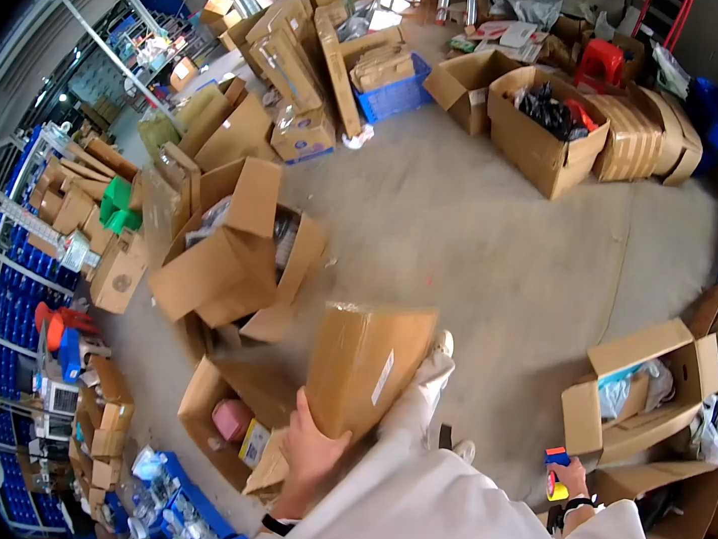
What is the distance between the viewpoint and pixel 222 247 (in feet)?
3.394

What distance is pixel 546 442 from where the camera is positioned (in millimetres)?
998

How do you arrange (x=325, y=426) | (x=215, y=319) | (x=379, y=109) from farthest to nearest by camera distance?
(x=379, y=109) > (x=215, y=319) > (x=325, y=426)

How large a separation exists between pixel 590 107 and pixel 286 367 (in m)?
1.824

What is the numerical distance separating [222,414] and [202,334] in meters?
0.569

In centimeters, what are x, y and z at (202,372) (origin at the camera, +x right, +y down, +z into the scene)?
(-65.7, 41.1, 110.1)

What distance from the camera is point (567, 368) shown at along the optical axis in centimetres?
107.8

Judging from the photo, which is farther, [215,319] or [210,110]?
[210,110]

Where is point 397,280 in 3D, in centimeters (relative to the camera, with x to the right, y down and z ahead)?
(19.1, 5.3, 152.4)

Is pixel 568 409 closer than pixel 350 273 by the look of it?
Yes

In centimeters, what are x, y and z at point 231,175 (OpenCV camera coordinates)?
(-65.6, -46.7, 142.1)

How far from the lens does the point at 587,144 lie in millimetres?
982

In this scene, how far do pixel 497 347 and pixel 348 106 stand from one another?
1.555m

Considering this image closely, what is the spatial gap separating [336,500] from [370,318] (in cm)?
27.7

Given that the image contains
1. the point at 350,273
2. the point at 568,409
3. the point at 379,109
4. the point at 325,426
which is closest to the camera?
the point at 325,426

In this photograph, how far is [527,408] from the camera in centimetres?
108.3

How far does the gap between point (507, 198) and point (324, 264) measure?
1050 mm

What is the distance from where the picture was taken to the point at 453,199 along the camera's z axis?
62.06 inches

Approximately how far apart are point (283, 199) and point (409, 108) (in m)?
1.052

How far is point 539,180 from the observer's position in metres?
1.293

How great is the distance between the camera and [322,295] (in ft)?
5.297

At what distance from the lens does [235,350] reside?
1420mm

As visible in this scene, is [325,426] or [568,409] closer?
[325,426]
